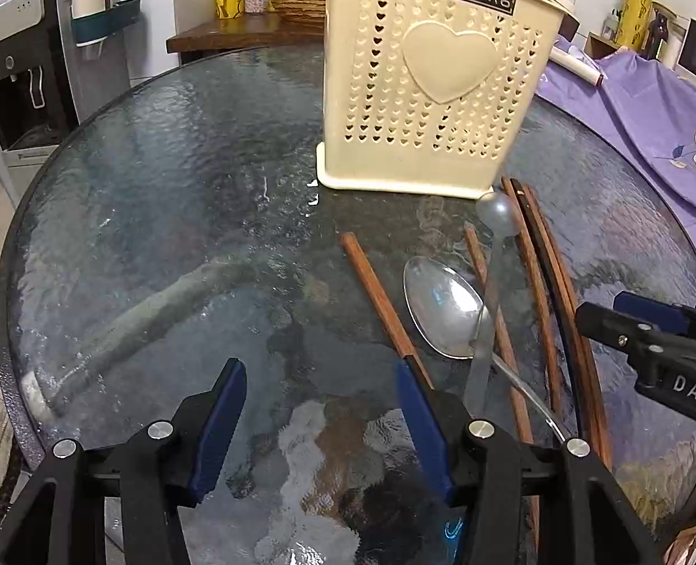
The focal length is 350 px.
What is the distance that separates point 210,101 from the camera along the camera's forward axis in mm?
314

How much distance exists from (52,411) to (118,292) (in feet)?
0.25

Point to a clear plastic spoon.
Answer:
[493, 256]

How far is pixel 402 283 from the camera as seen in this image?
0.18 meters

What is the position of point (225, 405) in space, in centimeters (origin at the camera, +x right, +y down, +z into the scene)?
(-3.4, 3.5, 8.7)

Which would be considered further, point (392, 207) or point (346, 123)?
point (392, 207)

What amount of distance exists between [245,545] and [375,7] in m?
0.24

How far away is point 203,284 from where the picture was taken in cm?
16.8

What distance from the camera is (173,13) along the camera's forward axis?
55.8 cm

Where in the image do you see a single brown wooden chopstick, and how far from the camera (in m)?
(379,301), 0.168 m

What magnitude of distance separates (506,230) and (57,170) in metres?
0.38

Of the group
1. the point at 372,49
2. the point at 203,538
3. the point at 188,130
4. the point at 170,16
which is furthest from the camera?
the point at 170,16

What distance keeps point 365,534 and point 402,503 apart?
0.02 metres

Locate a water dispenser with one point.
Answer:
(19, 82)

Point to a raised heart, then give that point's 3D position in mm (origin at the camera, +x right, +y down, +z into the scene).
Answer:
(436,82), at (52, -112, 166)

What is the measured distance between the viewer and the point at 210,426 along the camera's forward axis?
0.08 m

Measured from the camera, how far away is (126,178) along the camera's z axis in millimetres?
219

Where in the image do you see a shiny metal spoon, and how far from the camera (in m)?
(441, 306), 0.169 m

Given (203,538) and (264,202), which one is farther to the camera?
(264,202)

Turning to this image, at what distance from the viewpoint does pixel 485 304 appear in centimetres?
17.2

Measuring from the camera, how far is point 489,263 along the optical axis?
201 millimetres

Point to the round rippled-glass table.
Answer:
[155, 210]

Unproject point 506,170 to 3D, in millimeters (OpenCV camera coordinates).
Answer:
(148, -102, 283)
